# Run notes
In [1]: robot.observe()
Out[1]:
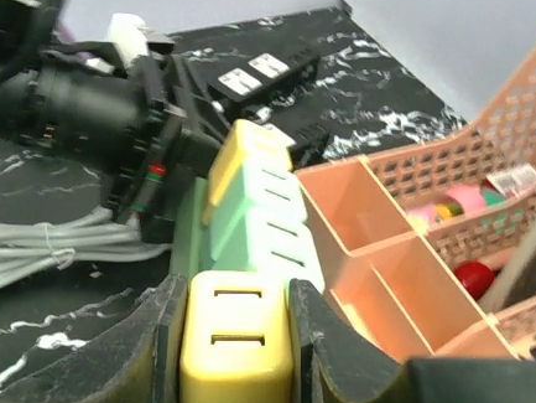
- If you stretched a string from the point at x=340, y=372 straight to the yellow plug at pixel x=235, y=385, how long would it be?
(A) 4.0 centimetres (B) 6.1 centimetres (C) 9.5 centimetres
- A
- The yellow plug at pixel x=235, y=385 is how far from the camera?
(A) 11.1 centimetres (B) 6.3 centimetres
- A
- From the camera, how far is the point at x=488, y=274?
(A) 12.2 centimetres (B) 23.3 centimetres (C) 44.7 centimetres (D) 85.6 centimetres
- C
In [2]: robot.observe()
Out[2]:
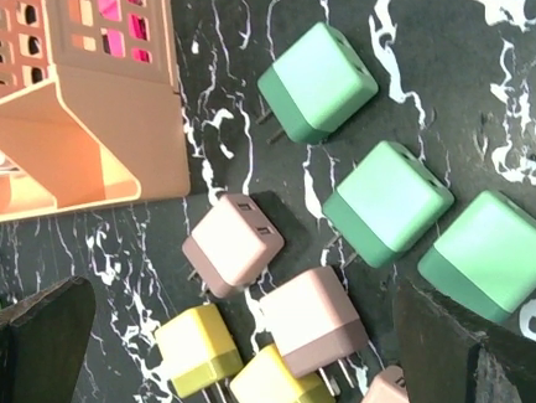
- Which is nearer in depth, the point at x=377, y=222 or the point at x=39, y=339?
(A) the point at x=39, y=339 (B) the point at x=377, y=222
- A
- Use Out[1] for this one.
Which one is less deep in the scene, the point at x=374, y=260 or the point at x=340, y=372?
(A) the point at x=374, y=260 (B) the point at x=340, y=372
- B
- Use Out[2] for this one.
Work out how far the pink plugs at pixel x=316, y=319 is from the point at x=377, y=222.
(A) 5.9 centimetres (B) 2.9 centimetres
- A
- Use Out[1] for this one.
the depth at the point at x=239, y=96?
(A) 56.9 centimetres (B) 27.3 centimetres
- A
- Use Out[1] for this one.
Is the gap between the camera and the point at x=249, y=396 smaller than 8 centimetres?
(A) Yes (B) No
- B
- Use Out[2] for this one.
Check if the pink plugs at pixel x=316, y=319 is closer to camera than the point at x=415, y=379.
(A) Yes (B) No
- B
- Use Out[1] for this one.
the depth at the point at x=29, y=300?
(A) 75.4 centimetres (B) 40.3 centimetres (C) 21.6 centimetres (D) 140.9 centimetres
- B
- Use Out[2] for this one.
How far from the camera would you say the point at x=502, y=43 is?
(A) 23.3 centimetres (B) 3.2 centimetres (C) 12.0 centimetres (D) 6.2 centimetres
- A
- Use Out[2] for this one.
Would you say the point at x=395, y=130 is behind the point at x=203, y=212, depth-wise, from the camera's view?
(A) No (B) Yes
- A
